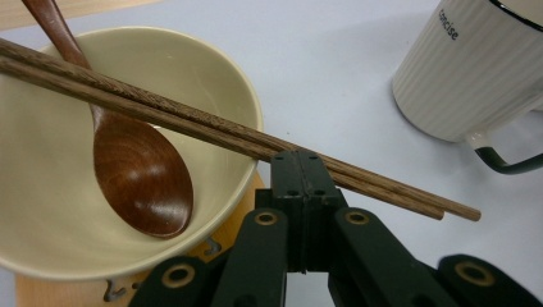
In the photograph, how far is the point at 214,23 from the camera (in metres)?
0.253

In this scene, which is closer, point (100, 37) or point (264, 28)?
point (100, 37)

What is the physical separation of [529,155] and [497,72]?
11.3 centimetres

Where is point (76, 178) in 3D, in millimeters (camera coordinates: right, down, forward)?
(-106, 14, 150)

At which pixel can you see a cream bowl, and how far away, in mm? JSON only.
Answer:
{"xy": [211, 70], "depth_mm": 148}

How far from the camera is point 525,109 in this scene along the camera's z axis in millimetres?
166

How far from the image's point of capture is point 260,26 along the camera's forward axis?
0.256 metres

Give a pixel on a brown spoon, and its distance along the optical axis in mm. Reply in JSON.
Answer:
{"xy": [141, 173], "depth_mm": 139}

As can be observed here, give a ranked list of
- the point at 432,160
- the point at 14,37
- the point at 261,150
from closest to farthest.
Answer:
the point at 261,150, the point at 432,160, the point at 14,37

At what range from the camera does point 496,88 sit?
0.155 meters

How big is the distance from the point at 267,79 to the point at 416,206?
15.7cm

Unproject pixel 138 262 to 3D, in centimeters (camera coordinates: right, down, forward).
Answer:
(-4.0, 3.4, 8.5)

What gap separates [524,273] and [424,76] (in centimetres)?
13.8

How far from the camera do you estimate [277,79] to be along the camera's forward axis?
227 mm

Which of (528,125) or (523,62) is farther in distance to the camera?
(528,125)

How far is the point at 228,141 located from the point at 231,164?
5.5cm

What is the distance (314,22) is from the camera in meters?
0.266

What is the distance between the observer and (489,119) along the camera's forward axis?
175 millimetres

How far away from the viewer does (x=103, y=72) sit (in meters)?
0.149
